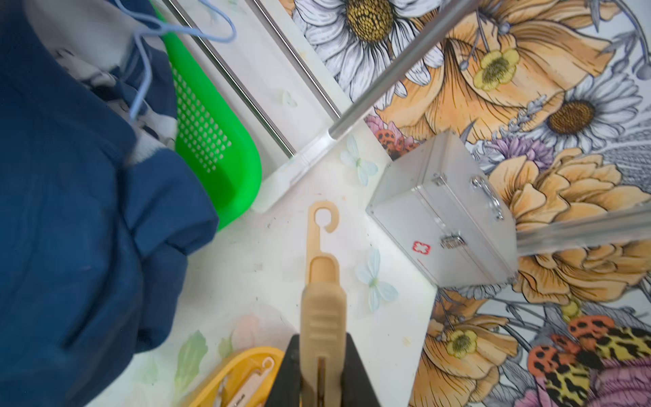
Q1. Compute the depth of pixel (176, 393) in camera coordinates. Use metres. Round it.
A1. 0.24 metres.

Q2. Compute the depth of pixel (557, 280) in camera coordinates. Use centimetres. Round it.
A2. 44 centimetres.

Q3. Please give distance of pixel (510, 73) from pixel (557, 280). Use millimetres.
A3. 372 millimetres.

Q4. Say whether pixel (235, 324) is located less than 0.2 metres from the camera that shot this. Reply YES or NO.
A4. NO.

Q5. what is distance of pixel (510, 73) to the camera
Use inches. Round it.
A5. 16 inches.

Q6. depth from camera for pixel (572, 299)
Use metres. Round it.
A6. 0.40 metres.

